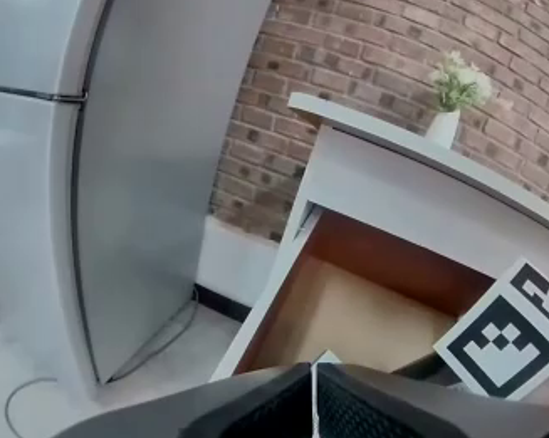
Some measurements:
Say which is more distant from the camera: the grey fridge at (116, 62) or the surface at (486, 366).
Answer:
the grey fridge at (116, 62)
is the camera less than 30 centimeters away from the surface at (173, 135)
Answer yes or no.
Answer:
no
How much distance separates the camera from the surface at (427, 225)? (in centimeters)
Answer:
23.2 centimeters
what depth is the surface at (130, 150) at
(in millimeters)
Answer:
456 millimeters
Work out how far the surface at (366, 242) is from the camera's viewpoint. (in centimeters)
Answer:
33.8 centimeters
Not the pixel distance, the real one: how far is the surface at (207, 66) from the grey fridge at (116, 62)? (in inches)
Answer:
10.2 inches
